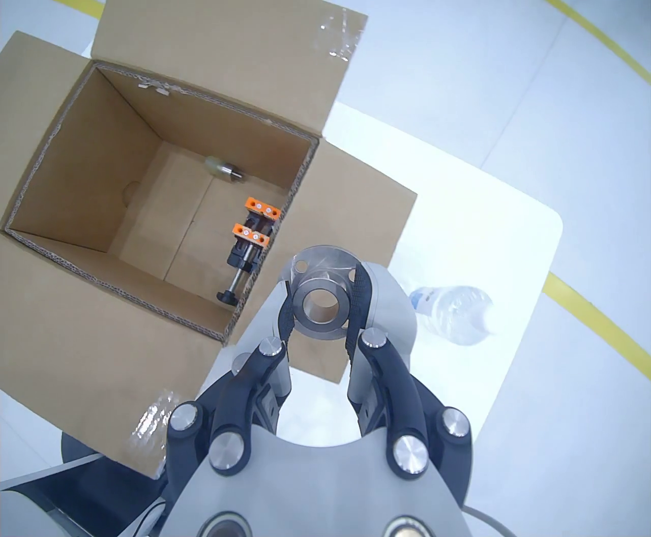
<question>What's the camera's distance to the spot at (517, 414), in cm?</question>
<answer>96.5 cm.</answer>
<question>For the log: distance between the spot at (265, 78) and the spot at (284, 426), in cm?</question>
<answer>46.0 cm.</answer>
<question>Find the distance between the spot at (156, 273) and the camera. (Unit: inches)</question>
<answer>15.8 in.</answer>
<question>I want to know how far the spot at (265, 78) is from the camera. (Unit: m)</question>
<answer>0.246 m.</answer>
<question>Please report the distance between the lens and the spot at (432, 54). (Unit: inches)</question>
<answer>46.8 in.</answer>
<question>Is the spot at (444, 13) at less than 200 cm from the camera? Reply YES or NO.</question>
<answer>YES.</answer>
